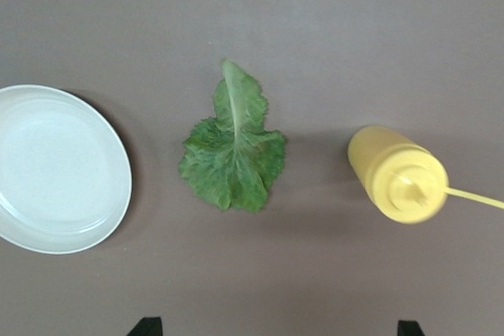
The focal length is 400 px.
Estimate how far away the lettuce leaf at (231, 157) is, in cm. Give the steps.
True size ≈ 14.3 cm
Edge pixels: (209, 204), (262, 96)
Size in pixels = √((262 - 209)² + (204 - 96)²) = 120 px
Depth = focal length × true size / size in pixels = 400 × 14.3 / 120 = 47.7 cm
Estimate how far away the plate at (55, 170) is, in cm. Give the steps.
True size ≈ 19.5 cm
Edge pixels: (55, 89), (55, 253)
Size in pixels = 253 - 89 = 164 px
Depth = focal length × true size / size in pixels = 400 × 19.5 / 164 = 47.6 cm
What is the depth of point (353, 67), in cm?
45.2
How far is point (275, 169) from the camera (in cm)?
47.8
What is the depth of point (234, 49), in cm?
44.5
